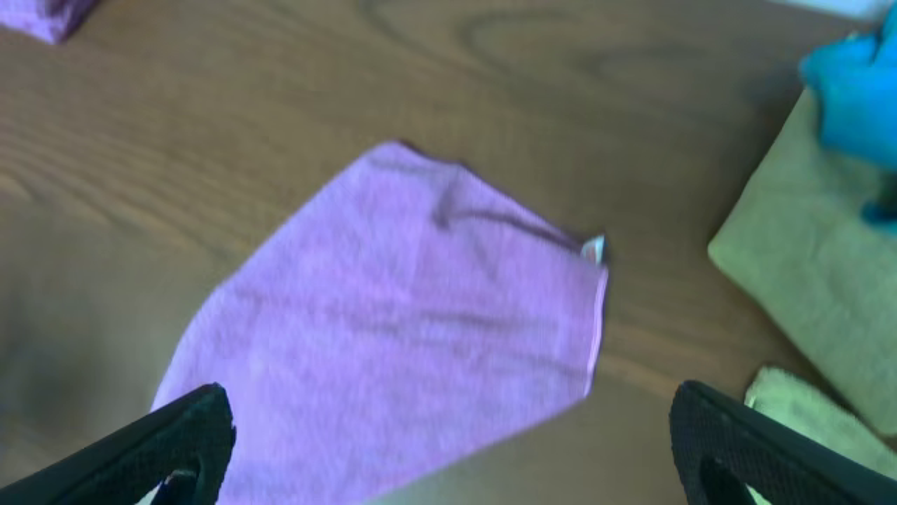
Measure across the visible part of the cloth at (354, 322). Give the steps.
True span ~ 21.3 cm
Opposite edges: (274, 236), (472, 450)
Span in the image = sqrt((472 - 274)**2 + (450 - 236)**2) = 292 px
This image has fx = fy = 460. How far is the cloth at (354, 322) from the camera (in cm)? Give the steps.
Depth = focal length * true span / span in the image = 460 * 21.3 / 292 = 33.6 cm
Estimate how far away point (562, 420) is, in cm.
32.5
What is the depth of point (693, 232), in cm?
34.8
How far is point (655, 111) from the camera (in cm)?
36.7
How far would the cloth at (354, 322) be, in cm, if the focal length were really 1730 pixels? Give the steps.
Depth = focal length * true span / span in the image = 1730 * 21.3 / 292 = 126.2 cm
